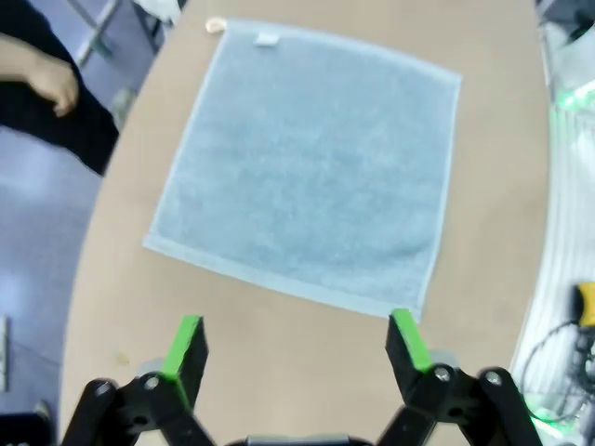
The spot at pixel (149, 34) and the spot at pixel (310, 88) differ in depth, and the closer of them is the spot at pixel (310, 88).
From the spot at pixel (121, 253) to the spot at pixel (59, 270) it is 131 centimeters.
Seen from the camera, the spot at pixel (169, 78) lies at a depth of 43 centimeters.
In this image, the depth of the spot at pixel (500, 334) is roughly 36 centimeters.
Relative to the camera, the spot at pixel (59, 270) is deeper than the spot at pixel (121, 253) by 93 centimeters.
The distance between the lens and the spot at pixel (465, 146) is 39 centimeters.
